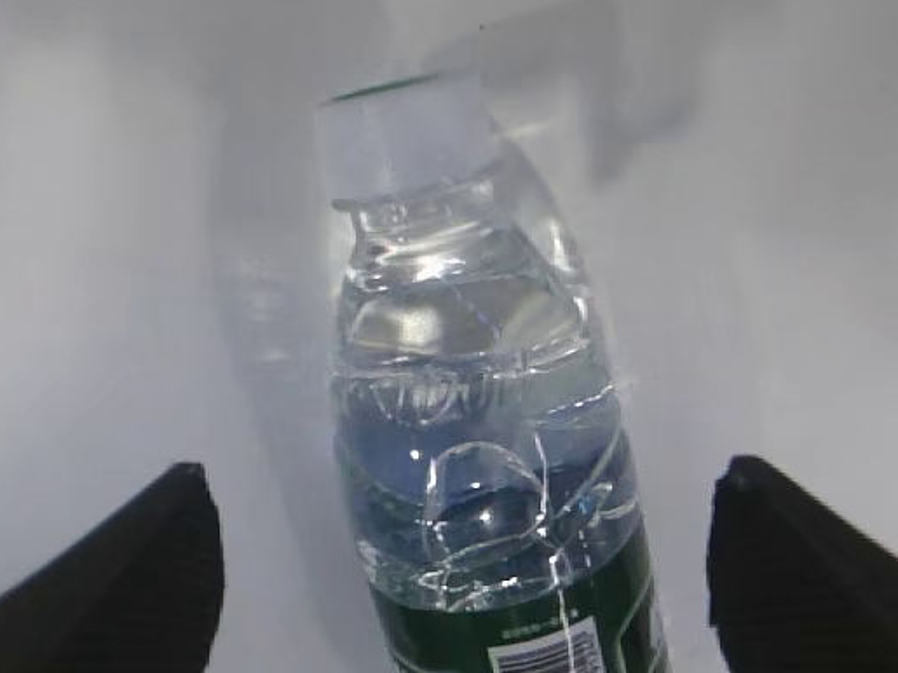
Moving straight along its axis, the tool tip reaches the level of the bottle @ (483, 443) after 34 millimetres.
